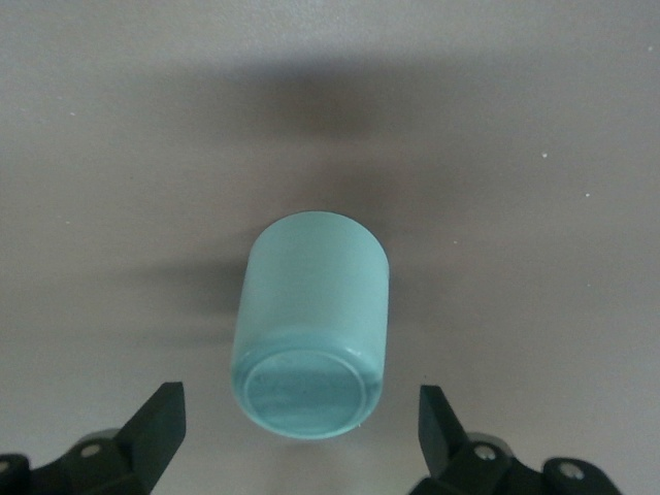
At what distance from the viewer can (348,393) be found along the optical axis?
5.50 inches

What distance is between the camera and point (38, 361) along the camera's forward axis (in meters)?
0.24

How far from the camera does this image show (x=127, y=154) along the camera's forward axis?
18.5cm

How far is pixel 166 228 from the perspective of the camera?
202mm

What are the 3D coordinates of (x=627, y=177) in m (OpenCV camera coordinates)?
(0.140, -0.034, 0.187)

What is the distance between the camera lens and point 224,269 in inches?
8.40

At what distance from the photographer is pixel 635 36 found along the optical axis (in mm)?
160

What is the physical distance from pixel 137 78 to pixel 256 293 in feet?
0.35

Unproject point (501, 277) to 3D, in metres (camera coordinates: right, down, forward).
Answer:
(0.091, 0.015, 0.214)

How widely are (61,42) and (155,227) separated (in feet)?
0.28

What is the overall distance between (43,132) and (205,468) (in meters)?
0.25

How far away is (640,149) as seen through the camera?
181 mm

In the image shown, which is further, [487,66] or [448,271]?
[448,271]

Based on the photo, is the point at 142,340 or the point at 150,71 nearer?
the point at 150,71

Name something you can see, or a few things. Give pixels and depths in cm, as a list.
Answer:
- pale green cup (310, 324): 13.4 cm

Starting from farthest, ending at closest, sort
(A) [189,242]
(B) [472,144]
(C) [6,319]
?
(C) [6,319] > (A) [189,242] > (B) [472,144]

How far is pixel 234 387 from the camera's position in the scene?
143 mm

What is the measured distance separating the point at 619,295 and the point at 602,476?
0.514 ft
